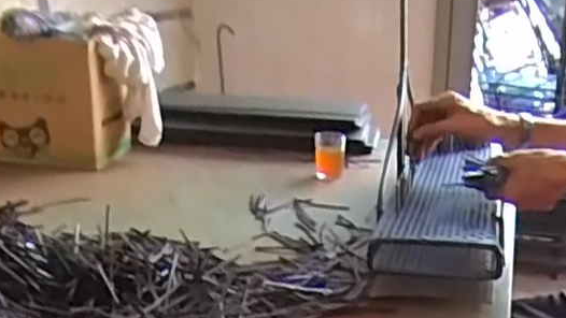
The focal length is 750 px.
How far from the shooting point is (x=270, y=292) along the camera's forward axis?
88.7cm

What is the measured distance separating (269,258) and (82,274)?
0.834 ft

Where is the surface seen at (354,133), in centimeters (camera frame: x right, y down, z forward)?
(15.5, -5.5, 162.7)

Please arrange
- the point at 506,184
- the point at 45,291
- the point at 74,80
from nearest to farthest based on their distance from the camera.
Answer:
the point at 45,291, the point at 506,184, the point at 74,80

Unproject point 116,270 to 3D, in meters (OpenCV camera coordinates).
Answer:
(-0.191, 0.128, 0.875)

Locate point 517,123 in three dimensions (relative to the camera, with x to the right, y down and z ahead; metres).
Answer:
(0.348, -0.054, 1.103)

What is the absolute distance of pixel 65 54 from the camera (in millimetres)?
1430

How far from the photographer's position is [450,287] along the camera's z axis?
2.774 ft

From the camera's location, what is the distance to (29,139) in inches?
59.30

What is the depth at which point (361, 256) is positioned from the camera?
1021 mm

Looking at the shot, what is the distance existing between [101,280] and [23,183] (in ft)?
2.296

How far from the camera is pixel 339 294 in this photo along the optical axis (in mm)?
910

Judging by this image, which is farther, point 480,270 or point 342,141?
point 342,141

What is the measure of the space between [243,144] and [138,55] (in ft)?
0.974

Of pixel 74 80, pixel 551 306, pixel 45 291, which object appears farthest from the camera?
pixel 74 80

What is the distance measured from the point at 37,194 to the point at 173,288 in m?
0.672

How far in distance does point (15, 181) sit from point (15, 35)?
0.283m

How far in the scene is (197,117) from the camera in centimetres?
162.3

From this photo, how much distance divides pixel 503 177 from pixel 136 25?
82.5cm

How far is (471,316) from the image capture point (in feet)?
2.751

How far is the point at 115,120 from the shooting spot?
60.57 inches

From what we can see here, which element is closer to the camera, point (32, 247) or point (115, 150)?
point (32, 247)

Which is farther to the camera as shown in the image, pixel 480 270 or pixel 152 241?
pixel 152 241
